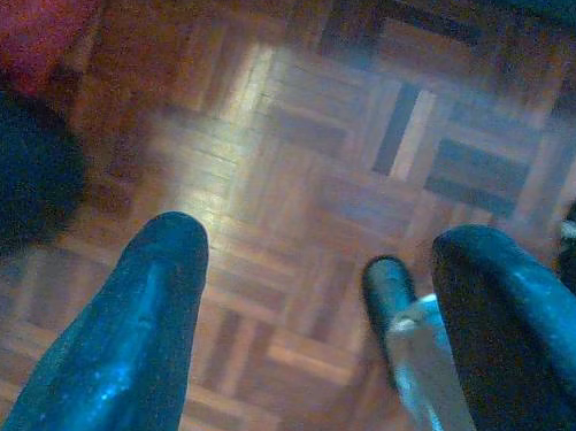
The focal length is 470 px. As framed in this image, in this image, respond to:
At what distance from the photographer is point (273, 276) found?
653 millimetres

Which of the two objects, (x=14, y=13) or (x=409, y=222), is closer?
(x=14, y=13)

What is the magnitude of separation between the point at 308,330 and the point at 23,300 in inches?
16.61

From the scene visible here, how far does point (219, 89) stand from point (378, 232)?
0.971 ft

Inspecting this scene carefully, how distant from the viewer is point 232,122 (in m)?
0.64

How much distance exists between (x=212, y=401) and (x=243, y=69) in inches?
18.66

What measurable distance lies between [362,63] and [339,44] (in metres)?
0.04

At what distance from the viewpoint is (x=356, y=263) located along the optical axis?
645 millimetres

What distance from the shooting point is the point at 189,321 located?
0.08 m

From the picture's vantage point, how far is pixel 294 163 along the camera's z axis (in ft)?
2.10

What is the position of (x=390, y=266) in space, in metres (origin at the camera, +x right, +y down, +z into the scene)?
(0.138, 0.069, 0.623)

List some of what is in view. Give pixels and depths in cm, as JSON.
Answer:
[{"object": "parquet floor", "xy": [297, 175], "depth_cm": 64.2}]

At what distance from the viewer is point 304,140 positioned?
0.64 metres

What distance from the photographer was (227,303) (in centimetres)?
66.0

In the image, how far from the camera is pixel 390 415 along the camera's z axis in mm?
654

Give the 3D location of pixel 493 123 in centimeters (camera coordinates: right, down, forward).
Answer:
(27.6, -12.3, 61.9)

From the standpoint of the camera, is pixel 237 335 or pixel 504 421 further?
pixel 237 335

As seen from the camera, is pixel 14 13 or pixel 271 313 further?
pixel 271 313
